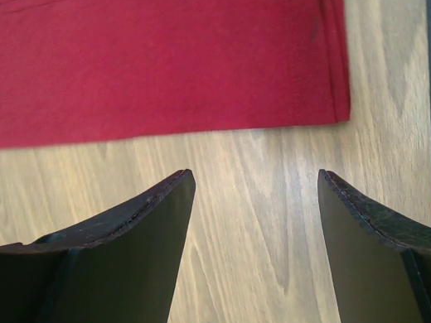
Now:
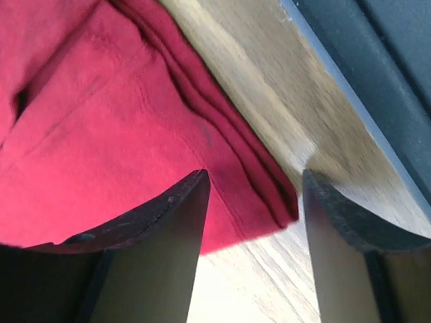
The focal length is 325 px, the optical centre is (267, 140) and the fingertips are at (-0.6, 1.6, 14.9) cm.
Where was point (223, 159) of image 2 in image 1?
[315, 54]
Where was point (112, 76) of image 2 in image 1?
out of view
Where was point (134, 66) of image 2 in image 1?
out of view
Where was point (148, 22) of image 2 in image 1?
out of view
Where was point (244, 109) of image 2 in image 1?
[351, 30]
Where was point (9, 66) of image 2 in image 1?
out of view
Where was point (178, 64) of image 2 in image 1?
out of view
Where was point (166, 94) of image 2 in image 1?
out of view
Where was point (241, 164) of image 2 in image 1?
[328, 63]
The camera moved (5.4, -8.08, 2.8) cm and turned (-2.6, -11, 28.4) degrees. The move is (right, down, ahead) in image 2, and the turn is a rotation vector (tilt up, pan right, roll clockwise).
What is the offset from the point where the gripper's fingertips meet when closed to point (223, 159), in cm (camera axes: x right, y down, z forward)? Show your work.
In image 1: (315, 54)
Lens distortion: small
Corrected for the turn = (315, 54) rotated by (2.6, 11, -28.4) degrees = (326, 7)
Shift in y = 7 - 159 = -152 px
Pixels from centre = 7 - 140 = -133 px
Depth = (focal length * move down - pixels from centre * move ahead) / shift = (325 * (-8.08) - (-133) * 2.8) / (-152) = (-2626 - (-372.4)) / (-152) = -2253.6 / (-152) = 14.8 cm
Right of the camera = (x - centre x) * depth / focal length = (223 - 267) * 14.8 / 325 = -2.0 cm
Down from the camera = (y - centre y) * depth / focal length = (159 - 140) * 14.8 / 325 = 0.9 cm
Offset = (right, down, depth) - fingertips = (-2.0, 0.9, 14.8) - (-0.6, 1.6, 14.9) = (-1.4, -0.7, -0.1) cm
Between the fingers? maybe
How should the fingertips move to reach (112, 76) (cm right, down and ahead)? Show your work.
In image 1: out of view, so can't triangulate
Depth by eye ≈ 15.6 cm
Right of the camera = (x - centre x) * depth / focal length = (112 - 267) * 15.6 / 325 = -7.4 cm
Down from the camera = (y - centre y) * depth / focal length = (76 - 140) * 15.6 / 325 = -3.1 cm
Offset = (right, down, depth) - fingertips = (-7.4, -3.1, 15.6) - (-0.6, 1.6, 14.9) = (-6.8, -4.7, 0.7) cm
Between the fingers? no
